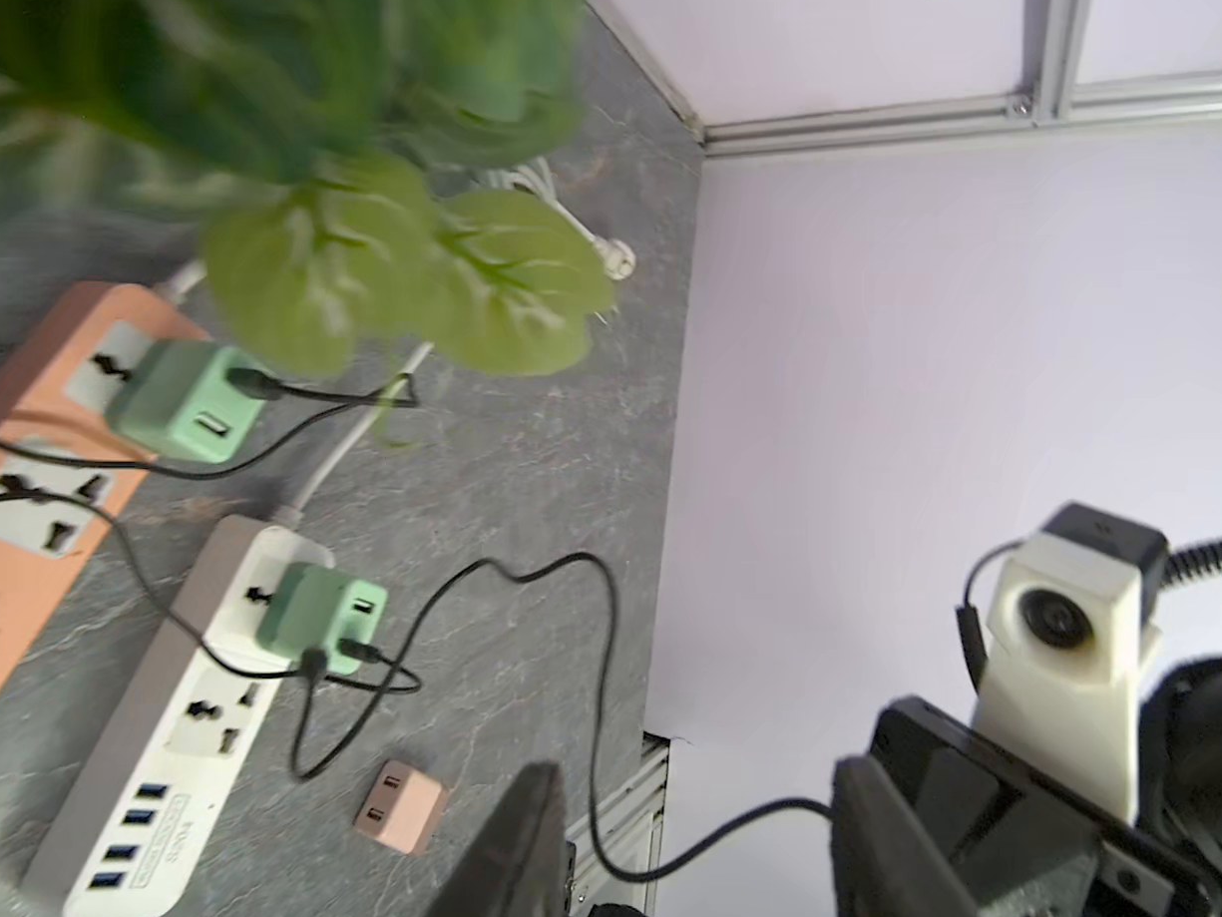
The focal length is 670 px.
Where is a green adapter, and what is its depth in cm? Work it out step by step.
Position in the image: (182, 410)
Endpoints: (133, 371), (251, 426)
Size in pixels = √((251 - 133)² + (426 - 371)²) = 130 px
Physical size ≈ 5.0 cm
Distance from the camera = focal length × physical size / size in pixels = 670 × 5.0 / 130 = 25.8 cm
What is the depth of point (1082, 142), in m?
0.72
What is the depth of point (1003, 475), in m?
0.73
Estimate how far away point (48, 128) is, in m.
0.09
